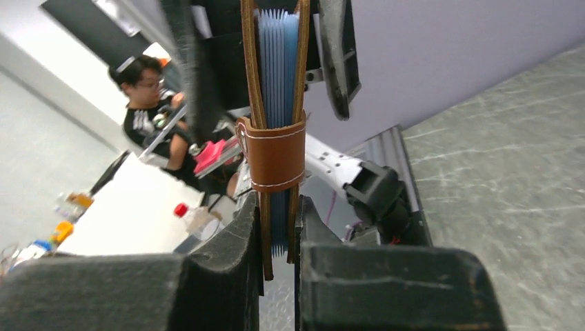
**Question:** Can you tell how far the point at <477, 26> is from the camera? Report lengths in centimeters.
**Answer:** It's 58.7 centimeters away.

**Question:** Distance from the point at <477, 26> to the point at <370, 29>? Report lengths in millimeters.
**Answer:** Close to 207 millimeters.

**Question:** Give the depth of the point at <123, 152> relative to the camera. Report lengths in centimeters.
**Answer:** Its depth is about 301.3 centimeters.

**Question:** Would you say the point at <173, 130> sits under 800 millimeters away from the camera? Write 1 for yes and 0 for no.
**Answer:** 0

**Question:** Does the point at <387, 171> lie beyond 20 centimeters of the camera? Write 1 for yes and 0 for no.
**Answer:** 1

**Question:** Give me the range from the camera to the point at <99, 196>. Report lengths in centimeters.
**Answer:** Close to 244.7 centimeters.

